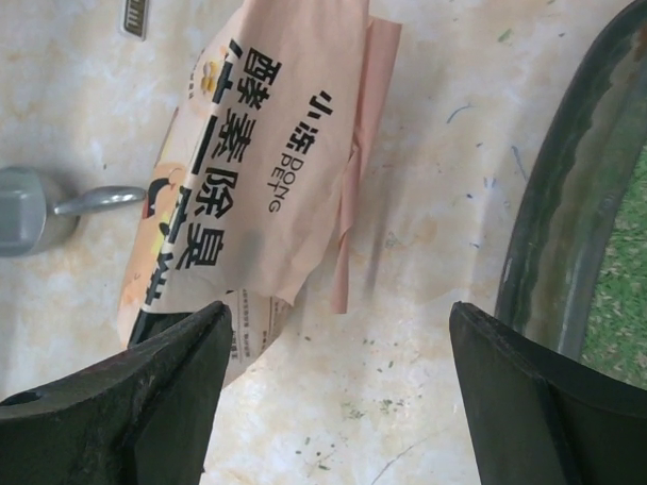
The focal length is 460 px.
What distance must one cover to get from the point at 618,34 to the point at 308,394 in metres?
0.30

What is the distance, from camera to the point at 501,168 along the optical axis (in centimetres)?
30.2

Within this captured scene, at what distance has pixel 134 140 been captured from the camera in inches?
16.41

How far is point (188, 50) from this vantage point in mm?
401

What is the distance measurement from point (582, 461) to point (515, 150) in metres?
0.27

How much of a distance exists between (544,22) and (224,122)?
233mm

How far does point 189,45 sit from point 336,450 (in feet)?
1.15

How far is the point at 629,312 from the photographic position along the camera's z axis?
264mm

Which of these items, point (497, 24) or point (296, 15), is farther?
point (497, 24)

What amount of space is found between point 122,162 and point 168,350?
1.187ft

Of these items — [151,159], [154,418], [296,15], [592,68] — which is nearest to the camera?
[154,418]

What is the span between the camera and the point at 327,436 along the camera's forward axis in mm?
338

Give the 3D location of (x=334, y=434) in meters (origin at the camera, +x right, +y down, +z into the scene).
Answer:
(0.009, 0.141, 0.337)

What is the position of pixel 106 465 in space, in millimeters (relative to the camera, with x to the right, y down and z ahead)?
(-34, 36, 75)

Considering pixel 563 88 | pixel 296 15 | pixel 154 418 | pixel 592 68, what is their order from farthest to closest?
1. pixel 563 88
2. pixel 592 68
3. pixel 296 15
4. pixel 154 418

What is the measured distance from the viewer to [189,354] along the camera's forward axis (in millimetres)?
112

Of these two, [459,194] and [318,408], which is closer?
[459,194]

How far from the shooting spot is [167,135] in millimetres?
265

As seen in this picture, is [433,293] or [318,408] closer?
[433,293]

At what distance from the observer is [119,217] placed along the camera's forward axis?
0.42 metres

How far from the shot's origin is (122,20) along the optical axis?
42.2cm

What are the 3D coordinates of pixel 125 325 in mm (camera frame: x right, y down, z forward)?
(-118, 50, 282)

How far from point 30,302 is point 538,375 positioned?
0.49m
